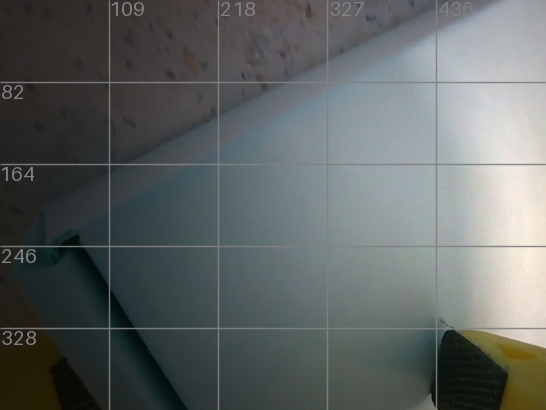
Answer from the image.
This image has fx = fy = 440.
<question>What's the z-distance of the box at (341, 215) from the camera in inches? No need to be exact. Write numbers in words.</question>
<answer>three inches</answer>
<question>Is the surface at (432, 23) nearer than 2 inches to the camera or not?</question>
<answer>no</answer>
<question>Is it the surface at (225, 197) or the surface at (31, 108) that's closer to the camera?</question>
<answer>the surface at (225, 197)</answer>
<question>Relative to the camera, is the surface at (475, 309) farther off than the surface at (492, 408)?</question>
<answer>yes</answer>
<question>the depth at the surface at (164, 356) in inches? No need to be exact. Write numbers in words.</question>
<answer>three inches</answer>
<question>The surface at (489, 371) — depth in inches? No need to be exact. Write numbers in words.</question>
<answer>three inches</answer>
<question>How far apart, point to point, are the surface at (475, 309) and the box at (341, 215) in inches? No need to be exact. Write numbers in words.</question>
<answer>two inches</answer>
